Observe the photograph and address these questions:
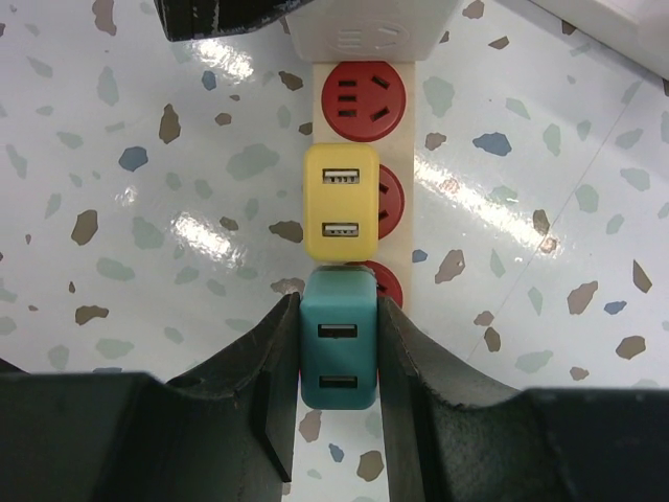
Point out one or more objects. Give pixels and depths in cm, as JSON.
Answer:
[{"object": "yellow plug", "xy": [340, 204], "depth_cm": 13.8}, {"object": "teal plug", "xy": [337, 366], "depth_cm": 12.8}, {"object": "power strip", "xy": [406, 141], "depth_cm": 18.2}]

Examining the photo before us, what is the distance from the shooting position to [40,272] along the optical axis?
22.1cm

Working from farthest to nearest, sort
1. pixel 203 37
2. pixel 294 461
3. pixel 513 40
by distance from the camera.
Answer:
pixel 294 461, pixel 513 40, pixel 203 37

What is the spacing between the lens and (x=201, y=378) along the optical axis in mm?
77

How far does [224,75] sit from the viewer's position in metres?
0.207

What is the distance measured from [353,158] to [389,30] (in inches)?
1.98

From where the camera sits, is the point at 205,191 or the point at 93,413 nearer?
the point at 93,413

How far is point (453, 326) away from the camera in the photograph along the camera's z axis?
0.221 m

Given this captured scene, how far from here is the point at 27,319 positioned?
224mm

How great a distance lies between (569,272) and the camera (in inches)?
8.52

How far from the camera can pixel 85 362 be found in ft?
0.742

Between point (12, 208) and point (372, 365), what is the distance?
0.703 feet

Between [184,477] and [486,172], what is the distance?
200 millimetres

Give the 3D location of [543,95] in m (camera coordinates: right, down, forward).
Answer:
(0.101, -0.082, 0.206)

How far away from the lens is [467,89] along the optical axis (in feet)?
0.677

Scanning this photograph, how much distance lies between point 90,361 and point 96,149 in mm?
116

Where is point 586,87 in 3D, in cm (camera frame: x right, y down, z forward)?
(12.3, -8.6, 20.5)

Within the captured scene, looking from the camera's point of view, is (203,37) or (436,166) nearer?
(203,37)
